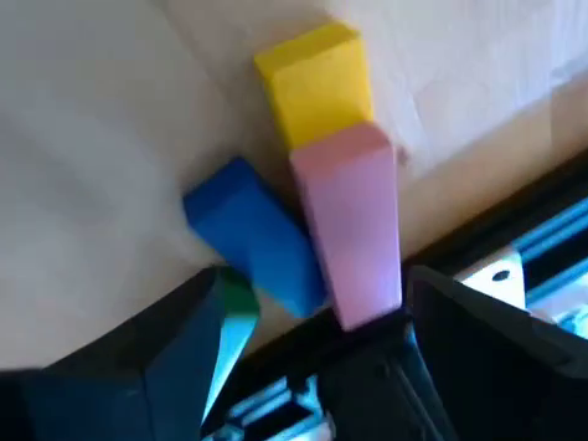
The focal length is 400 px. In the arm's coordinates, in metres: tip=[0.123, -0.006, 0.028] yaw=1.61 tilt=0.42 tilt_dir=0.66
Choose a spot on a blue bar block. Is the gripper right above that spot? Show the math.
Blue bar block: at (237, 216)
Where the gripper would land: (288, 234)
Error right in the picture ≈ -0.016 m
Error up in the picture ≈ 0.010 m
Picture right, in the arm's axes = (cos(yaw), sin(yaw)) = (cos(1.61), sin(1.61)) = (-0.039, 0.999)
Picture up, in the arm's axes = (-sin(yaw), cos(yaw)) = (-0.999, -0.039)
Move = error right × picture right + error up × picture up = -0.016 × (-0.039, 0.999) + 0.010 × (-0.999, -0.039) = (-0.009, -0.016) m
Target = tip + move = (0.123, -0.006) + (-0.009, -0.016) = (0.114, -0.022) m
Distance to move = √((-0.009)² + (-0.016)²) = 0.018 m
Lined up (within 0.02 m)? 0.018 < 0.02, so yes
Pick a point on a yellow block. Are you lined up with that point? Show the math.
Yellow block: at (314, 67)
Where the gripper would land: (288, 234)
Error right in the picture ≈ 0.005 m
Error up in the picture ≈ 0.051 m
Picture right, in the arm's axes = (cos(yaw), sin(yaw)) = (cos(1.61), sin(1.61)) = (-0.039, 0.999)
Picture up, in the arm's axes = (-sin(yaw), cos(yaw)) = (-0.999, -0.039)
Move = error right × picture right + error up × picture up = 0.005 × (-0.039, 0.999) + 0.051 × (-0.999, -0.039) = (-0.051, 0.003) m
Target = tip + move = (0.123, -0.006) + (-0.051, 0.003) = (0.072, -0.003) m
Distance to move = √((-0.051)² + 0.003²) = 0.051 m
Lined up (within 0.02 m)? 0.051 ≥ 0.02, so no
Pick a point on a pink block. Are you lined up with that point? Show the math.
Pink block: at (344, 167)
Where the gripper would land: (288, 234)
Error right in the picture ≈ 0.010 m
Error up in the picture ≈ 0.031 m
Picture right, in the arm's axes = (cos(yaw), sin(yaw)) = (cos(1.61), sin(1.61)) = (-0.039, 0.999)
Picture up, in the arm's axes = (-sin(yaw), cos(yaw)) = (-0.999, -0.039)
Move = error right × picture right + error up × picture up = 0.010 × (-0.039, 0.999) + 0.031 × (-0.999, -0.039) = (-0.031, 0.009) m
Target = tip + move = (0.123, -0.006) + (-0.031, 0.009) = (0.092, 0.003) m
Distance to move = √((-0.031)² + 0.009²) = 0.032 m
Lined up (within 0.02 m)? 0.032 ≥ 0.02, so no
